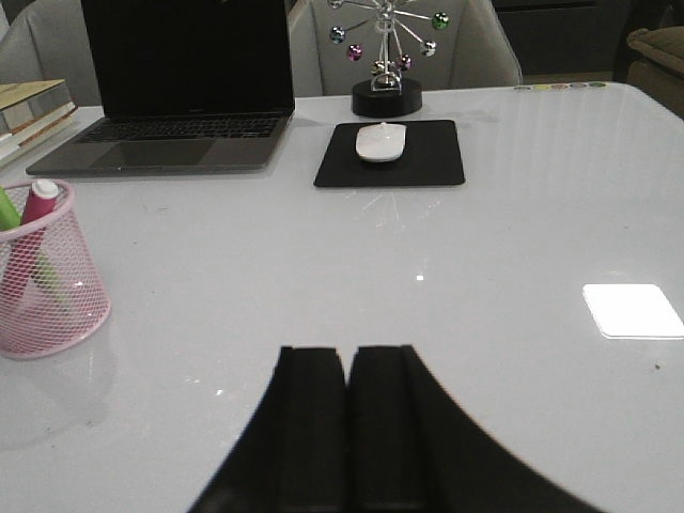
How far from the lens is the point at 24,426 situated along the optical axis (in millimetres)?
318

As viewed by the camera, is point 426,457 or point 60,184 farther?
point 60,184

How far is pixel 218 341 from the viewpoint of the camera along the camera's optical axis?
370 millimetres

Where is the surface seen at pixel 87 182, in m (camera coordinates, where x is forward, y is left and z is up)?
(0.631, 0.299, 0.074)

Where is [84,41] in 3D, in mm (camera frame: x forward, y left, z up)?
(1150, 549, 440)

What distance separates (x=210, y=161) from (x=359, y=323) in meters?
0.348

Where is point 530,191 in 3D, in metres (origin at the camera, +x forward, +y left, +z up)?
(0.526, -0.191, 0.052)

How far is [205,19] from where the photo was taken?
0.754 m

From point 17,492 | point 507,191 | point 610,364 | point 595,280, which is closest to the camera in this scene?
point 17,492

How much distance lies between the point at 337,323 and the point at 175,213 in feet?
0.830

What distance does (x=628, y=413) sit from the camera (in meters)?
0.294

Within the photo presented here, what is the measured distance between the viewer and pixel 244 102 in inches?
31.19

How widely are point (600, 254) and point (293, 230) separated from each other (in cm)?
26.3

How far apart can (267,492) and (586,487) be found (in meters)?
0.248

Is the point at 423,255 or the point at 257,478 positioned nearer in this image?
the point at 257,478

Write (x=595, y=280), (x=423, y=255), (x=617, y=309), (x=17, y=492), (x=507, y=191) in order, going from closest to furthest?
(x=17, y=492)
(x=617, y=309)
(x=595, y=280)
(x=423, y=255)
(x=507, y=191)

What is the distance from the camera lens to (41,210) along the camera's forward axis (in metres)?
0.363

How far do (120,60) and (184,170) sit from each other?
0.281 metres

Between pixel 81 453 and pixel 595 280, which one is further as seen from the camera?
pixel 595 280

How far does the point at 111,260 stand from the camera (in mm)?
475

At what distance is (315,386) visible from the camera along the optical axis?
9.6cm

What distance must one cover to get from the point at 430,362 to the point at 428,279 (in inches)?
3.58

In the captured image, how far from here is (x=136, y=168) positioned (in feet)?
2.084
